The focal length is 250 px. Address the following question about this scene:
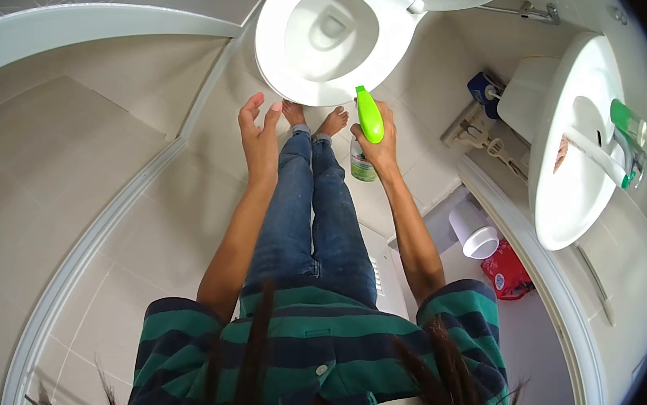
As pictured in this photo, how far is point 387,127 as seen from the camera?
15.12 inches

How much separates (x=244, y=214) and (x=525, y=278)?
1612 mm

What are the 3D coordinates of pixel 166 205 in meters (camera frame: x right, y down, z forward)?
(-0.551, 0.011, 0.750)

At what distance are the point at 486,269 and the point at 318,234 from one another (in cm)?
153.8

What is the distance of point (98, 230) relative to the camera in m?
0.47

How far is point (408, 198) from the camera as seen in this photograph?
38.7 centimetres

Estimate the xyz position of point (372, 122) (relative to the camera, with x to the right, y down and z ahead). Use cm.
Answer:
(7.9, -12.5, 37.4)

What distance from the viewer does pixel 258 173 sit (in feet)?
1.03

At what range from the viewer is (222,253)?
32.2 centimetres

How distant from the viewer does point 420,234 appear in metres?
0.38

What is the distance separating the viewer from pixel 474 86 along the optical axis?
0.84 metres

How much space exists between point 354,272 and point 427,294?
0.17 metres

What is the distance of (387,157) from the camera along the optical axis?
0.39 meters

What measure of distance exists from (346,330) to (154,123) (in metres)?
1.14

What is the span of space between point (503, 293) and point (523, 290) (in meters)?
0.15

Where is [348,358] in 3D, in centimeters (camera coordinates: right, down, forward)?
(2.7, 14.7, 20.0)

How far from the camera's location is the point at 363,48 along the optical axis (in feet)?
2.18

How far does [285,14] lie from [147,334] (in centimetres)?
66.9
